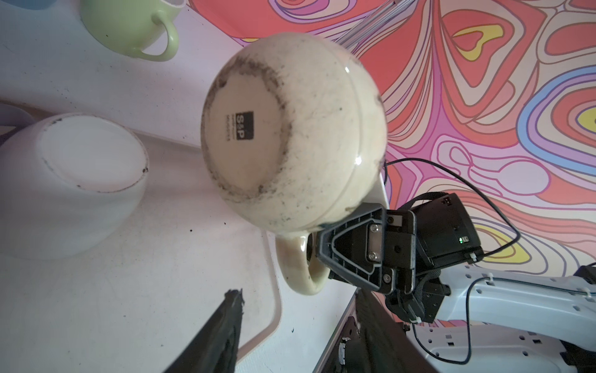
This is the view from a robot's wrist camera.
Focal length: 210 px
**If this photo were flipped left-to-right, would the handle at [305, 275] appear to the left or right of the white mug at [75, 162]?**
left

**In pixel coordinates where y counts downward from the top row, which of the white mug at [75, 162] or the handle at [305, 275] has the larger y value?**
the handle

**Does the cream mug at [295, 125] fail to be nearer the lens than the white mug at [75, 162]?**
no

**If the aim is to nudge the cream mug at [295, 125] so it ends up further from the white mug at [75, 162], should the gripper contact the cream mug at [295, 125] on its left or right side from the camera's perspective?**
left

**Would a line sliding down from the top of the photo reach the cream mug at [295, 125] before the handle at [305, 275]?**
yes

